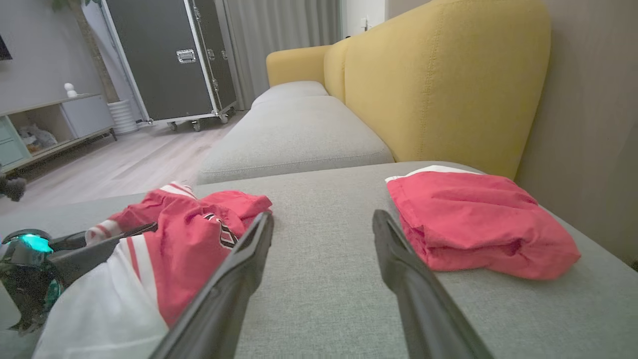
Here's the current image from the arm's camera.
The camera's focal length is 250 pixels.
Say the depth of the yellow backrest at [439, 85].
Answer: Roughly 0.536 m.
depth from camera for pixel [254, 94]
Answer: The depth is 3.465 m.
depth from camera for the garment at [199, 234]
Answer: Depth: 0.202 m.
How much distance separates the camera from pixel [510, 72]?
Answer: Its depth is about 0.518 m.
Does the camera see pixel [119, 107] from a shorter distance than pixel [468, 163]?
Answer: nope
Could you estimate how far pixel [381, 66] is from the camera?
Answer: It's about 0.787 m away.
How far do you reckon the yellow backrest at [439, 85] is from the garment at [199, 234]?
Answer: Straight line: 0.568 m.
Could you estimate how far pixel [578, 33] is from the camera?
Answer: 0.459 m or so.
